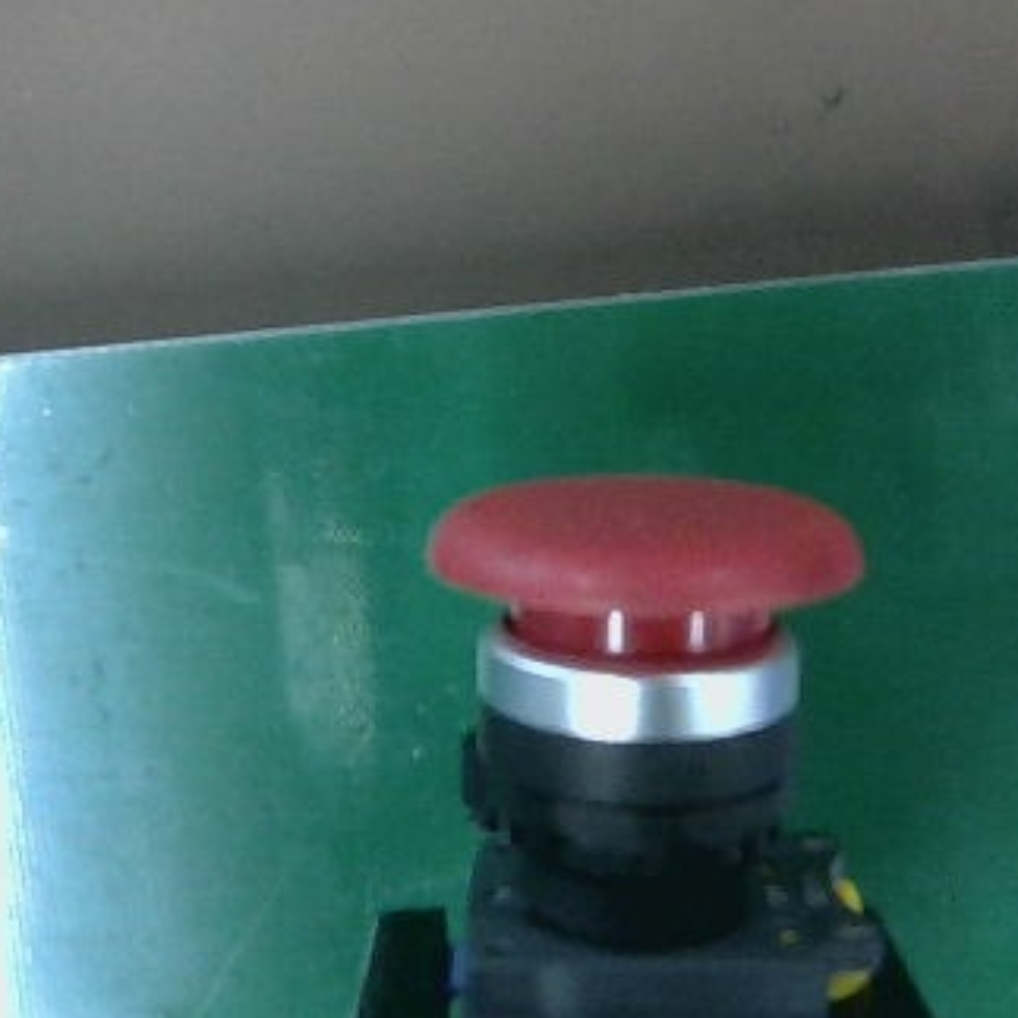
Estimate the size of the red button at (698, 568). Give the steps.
Physical span ≈ 4.3 cm
Edge pixels: (433, 568), (861, 568)
Apparent span = 861 − 433 = 428 px
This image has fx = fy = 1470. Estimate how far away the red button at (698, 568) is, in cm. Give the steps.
Depth = focal length × physical span / apparent span = 1470 × 4.3 / 428 = 14.8 cm
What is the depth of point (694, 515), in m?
0.146
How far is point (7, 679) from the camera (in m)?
0.189
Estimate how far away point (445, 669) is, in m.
0.188
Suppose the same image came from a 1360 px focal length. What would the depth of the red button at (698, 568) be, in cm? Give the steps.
Depth = focal length × physical span / apparent span = 1360 × 4.3 / 428 = 13.7 cm
